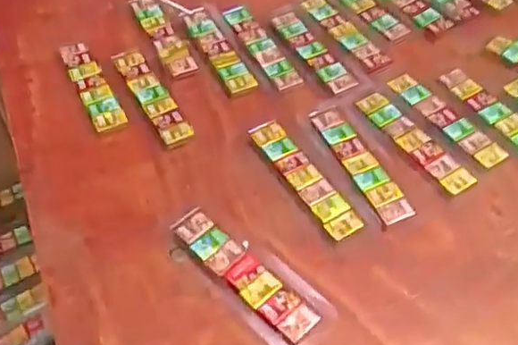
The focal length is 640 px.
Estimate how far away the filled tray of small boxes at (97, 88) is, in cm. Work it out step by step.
Opposite edges: (71, 44), (113, 129)
Actual size: about 8.1 cm
Size in the image = sqrt((113 - 71)^2 + (129 - 44)^2) = 95 px
Depth = focal length * actual size / size in the image = 640 * 8.1 / 95 = 54.6 cm
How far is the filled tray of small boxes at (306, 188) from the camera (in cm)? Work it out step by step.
Opposite edges: (260, 124), (353, 234)
Actual size: about 10.9 cm
Size in the image = sqrt((353 - 260)^2 + (234 - 124)^2) = 144 px
Depth = focal length * actual size / size in the image = 640 * 10.9 / 144 = 48.4 cm
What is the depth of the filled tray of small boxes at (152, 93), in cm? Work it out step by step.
Opposite edges: (123, 52), (182, 142)
Actual size: about 9.1 cm
Size in the image = sqrt((182 - 123)^2 + (142 - 52)^2) = 108 px
Depth = focal length * actual size / size in the image = 640 * 9.1 / 108 = 53.9 cm
